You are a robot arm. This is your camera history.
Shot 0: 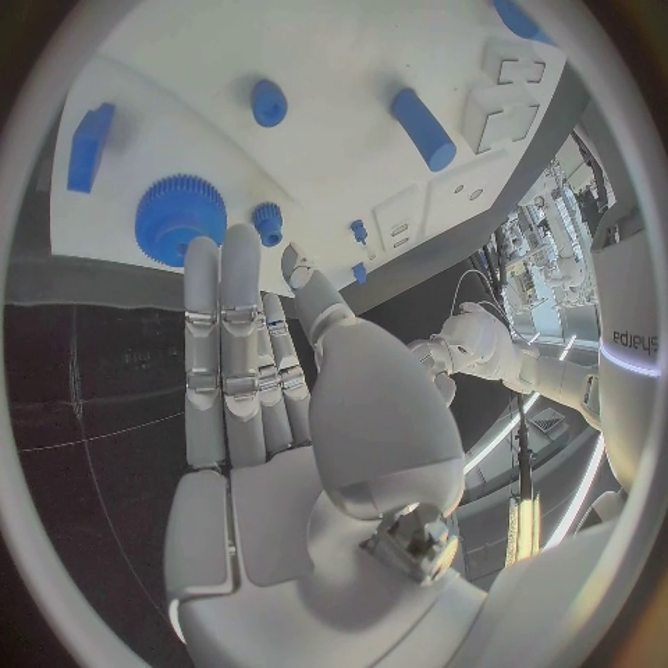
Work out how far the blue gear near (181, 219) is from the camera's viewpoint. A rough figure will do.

Its depth is about 78 mm.

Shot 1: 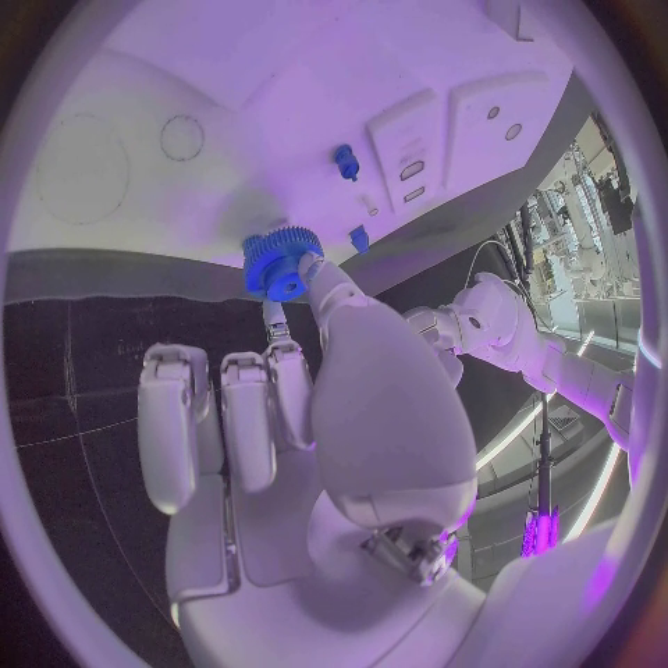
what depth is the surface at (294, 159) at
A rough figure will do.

That's 102 mm.

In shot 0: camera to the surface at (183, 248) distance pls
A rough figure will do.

The surface at (183, 248) sits about 94 mm away.

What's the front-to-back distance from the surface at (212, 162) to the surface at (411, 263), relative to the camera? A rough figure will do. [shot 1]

The surface at (411, 263) sits 368 mm further back.

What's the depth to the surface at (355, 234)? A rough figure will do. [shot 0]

Somewhere near 188 mm.

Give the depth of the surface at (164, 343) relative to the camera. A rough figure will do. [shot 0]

Depth: 506 mm.

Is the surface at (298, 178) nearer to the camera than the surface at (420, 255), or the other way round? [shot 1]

It's the surface at (298, 178).

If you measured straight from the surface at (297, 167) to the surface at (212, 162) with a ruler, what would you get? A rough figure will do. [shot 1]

Straight line: 56 mm.

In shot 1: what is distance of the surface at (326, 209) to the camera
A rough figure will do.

Close to 163 mm.

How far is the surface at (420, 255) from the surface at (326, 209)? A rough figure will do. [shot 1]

Somewhere around 337 mm.

